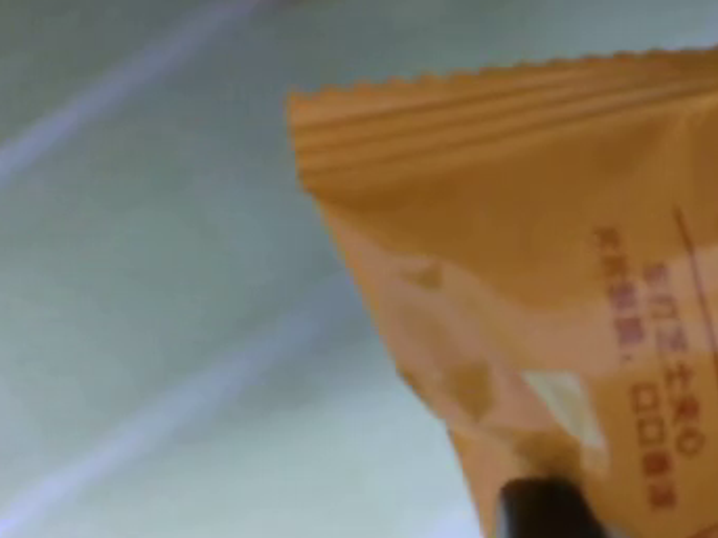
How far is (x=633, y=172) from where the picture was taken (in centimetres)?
10.7

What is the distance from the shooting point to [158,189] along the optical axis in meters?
0.169

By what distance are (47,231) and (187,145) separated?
22mm

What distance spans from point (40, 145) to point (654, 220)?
0.091 meters

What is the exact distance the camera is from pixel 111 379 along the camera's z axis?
0.174 metres

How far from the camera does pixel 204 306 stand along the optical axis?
0.569ft

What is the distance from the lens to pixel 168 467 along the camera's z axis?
17.8 centimetres

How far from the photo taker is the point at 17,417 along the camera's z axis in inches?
6.83

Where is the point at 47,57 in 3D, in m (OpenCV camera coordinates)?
(-0.041, -0.028, 0.164)

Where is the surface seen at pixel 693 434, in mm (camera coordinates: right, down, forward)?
(27, 13, 104)

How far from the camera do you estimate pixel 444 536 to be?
0.607 ft

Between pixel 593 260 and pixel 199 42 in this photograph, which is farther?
pixel 199 42

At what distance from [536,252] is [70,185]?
0.082 meters

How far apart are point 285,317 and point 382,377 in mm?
16

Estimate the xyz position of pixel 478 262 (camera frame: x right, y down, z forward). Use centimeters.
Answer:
(1.0, -0.1, 10.8)

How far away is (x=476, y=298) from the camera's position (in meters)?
0.109

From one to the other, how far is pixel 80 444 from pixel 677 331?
0.098 meters

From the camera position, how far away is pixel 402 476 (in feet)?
0.598

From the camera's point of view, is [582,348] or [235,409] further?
[235,409]
